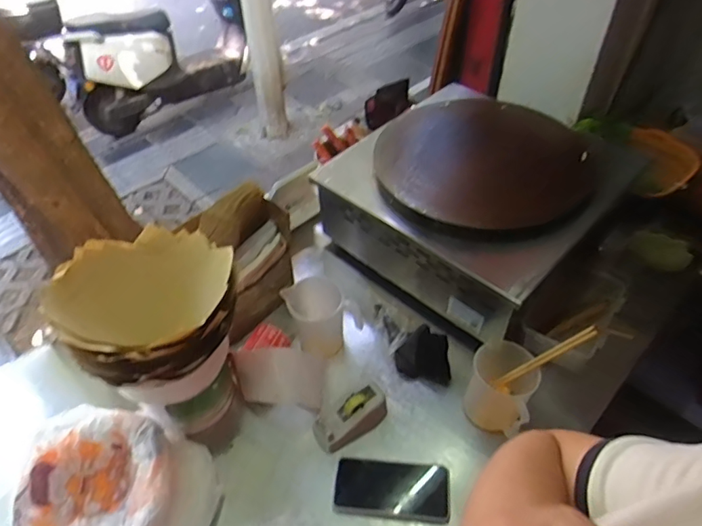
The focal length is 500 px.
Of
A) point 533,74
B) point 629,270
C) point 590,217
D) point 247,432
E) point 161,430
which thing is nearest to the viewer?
point 161,430

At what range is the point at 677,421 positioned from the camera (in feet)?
5.19

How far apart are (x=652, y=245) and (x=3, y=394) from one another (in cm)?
133.3

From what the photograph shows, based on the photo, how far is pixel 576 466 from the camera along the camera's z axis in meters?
0.37

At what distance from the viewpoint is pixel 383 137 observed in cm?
98.9

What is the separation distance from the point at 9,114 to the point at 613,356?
1929mm

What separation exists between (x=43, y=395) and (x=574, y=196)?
43.60 inches

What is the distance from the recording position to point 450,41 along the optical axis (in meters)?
1.31

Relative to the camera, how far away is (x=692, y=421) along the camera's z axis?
158.0 centimetres

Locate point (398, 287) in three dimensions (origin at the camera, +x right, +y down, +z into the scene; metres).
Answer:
(0.098, 0.051, 1.023)

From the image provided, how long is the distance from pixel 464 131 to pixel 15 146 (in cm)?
157.2

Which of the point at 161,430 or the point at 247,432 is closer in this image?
the point at 161,430

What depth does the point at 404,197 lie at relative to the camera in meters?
0.89

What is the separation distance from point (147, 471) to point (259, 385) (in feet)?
0.66

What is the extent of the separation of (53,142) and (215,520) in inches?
65.28

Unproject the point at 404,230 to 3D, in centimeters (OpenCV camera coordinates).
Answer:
(9.3, -5.7, 87.9)

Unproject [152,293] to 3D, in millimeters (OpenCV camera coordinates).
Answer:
(-289, 45, 727)

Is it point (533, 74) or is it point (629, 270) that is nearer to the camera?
point (629, 270)

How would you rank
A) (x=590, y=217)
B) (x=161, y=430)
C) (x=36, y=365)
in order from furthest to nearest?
(x=590, y=217)
(x=36, y=365)
(x=161, y=430)

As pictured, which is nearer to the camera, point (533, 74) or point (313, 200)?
point (313, 200)

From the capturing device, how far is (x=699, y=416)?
1.59m

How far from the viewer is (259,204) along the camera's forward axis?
2.857 feet

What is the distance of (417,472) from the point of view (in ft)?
2.52
